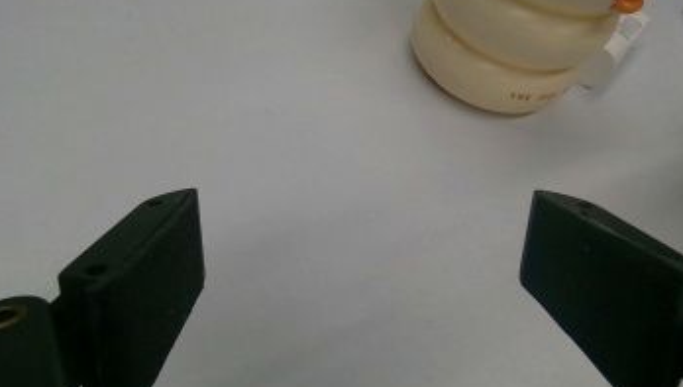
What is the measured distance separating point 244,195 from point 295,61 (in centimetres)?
9.7

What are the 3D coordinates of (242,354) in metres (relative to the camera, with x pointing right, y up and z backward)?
(-0.036, -0.059, -0.153)

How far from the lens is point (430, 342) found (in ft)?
0.557

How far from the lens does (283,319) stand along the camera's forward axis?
0.536 ft

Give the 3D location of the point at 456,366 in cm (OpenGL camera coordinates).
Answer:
(4.5, -6.9, -16.6)

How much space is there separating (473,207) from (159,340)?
0.171 meters

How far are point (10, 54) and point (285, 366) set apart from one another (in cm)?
20.4

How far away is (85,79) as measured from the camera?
212 mm

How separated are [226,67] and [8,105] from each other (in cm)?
10.3

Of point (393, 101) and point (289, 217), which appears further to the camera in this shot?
point (393, 101)

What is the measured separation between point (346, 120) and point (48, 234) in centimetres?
14.6

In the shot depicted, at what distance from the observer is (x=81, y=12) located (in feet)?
0.781

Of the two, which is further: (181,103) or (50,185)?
(181,103)

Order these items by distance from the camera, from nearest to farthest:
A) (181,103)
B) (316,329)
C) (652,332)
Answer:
(652,332)
(316,329)
(181,103)

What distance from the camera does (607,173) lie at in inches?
9.73

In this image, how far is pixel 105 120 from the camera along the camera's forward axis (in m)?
0.200

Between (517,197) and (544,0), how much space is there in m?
0.093

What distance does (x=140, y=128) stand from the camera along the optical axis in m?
0.201

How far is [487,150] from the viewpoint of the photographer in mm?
239

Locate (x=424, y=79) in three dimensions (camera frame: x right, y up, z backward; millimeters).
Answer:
(51, 69, -263)

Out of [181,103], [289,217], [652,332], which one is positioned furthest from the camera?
[181,103]

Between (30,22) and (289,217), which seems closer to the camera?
(289,217)

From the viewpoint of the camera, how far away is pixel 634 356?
2.98 inches
